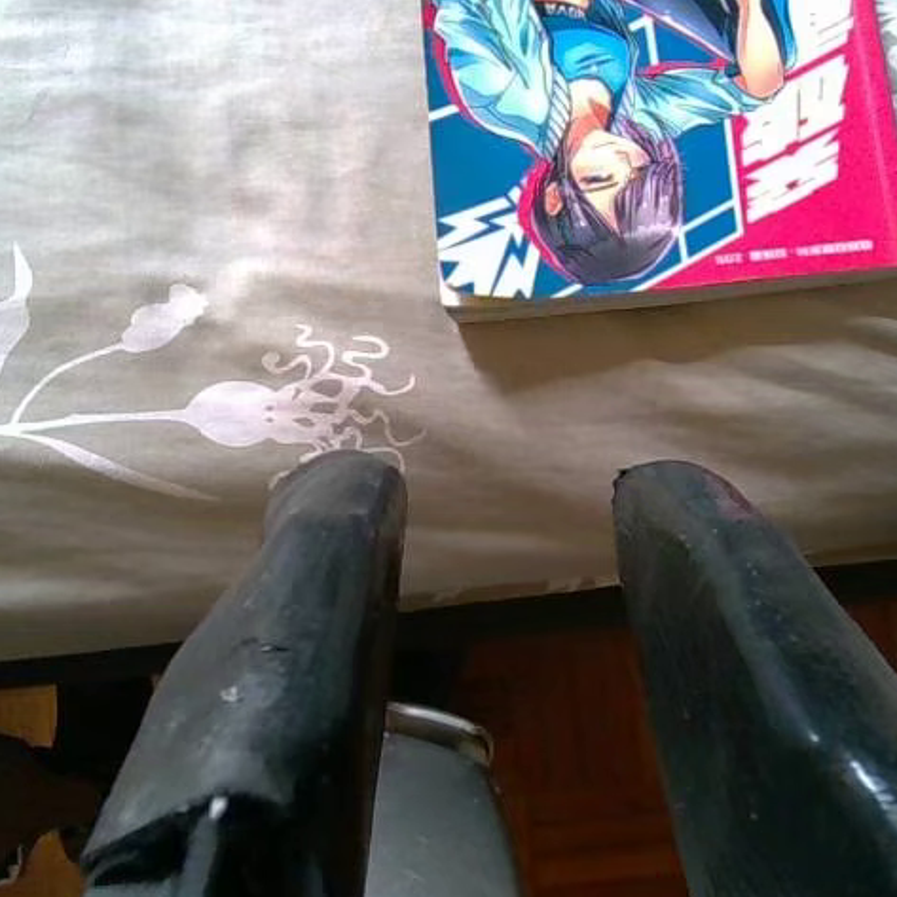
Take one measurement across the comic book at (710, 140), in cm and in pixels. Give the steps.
True span: about 14.5 cm
Opposite edges: (430, 159), (892, 128)
Span in pixels = sqrt((892 - 430)^2 + (159 - 128)^2) = 463 px
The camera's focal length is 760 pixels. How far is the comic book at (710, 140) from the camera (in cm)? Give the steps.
Distance = focal length * true span / span in pixels = 760 * 14.5 / 463 = 23.8 cm
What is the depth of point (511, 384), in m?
0.26
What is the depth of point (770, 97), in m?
0.24
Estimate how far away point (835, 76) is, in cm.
23.9
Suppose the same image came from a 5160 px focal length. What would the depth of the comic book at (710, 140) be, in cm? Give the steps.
Distance = focal length * true span / span in pixels = 5160 * 14.5 / 463 = 161.6 cm
